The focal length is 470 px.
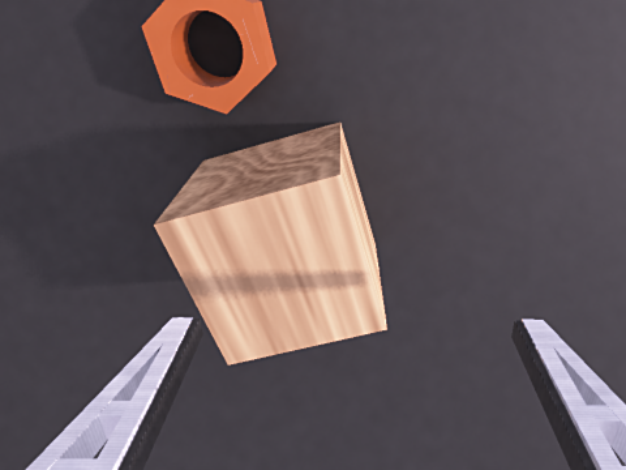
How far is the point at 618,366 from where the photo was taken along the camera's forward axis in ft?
0.675

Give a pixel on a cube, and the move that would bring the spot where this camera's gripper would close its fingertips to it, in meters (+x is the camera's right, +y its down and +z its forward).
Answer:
(277, 247), offset (-0.020, -0.018, 0.017)

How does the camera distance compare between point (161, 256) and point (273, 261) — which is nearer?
point (273, 261)

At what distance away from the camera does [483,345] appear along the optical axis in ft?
0.668

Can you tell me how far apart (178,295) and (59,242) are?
4.9 cm

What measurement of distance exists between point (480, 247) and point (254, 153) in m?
0.094

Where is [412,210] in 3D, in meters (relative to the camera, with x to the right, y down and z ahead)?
(0.038, -0.009, 0.174)

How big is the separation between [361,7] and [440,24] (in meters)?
0.025

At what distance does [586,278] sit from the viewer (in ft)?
0.606

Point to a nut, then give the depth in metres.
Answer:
[183, 64], 0.143 metres

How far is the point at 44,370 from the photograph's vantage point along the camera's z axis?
222mm

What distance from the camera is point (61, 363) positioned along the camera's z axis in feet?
0.719

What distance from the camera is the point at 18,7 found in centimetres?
14.9

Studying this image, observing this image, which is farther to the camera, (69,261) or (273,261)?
(69,261)

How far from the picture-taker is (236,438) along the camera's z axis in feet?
0.783

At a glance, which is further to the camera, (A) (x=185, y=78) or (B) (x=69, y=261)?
(B) (x=69, y=261)

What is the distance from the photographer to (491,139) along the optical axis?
0.524 feet

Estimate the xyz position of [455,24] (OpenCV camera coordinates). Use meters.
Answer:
(0.045, -0.066, 0.144)

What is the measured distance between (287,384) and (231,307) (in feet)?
0.320
